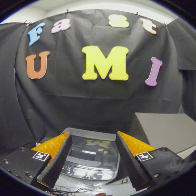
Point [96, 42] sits 12 inches from the camera.
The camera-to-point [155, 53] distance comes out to 12 inches.
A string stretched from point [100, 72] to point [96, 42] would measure 6 inches.
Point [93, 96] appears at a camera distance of 16 inches.
